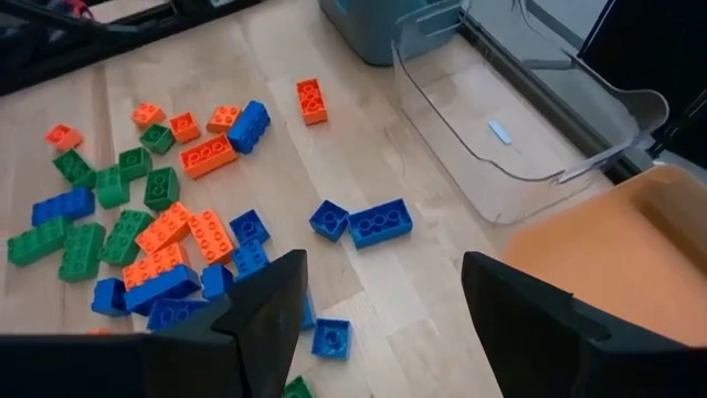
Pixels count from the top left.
<question>Answer true or false: the green block near [72, 166] is to the right of the blue block near [381, 222].</question>
<answer>false</answer>
<question>If one arm comes in from the left edge of the photo and another from the right, which arm is nearer to the orange block near [212, 154], left or right?</question>
<answer>left</answer>
<question>A tool is carried from the blue block near [381, 222] straight over to the orange block near [212, 154]. Does it head right or left in the picture?</question>
<answer>left</answer>
<question>If you convert top-origin pixel y to y-up coordinates using y' = height - y, which has the larger y', the orange block near [212, 154] or the blue block near [381, 222]?</question>
<answer>the orange block</answer>
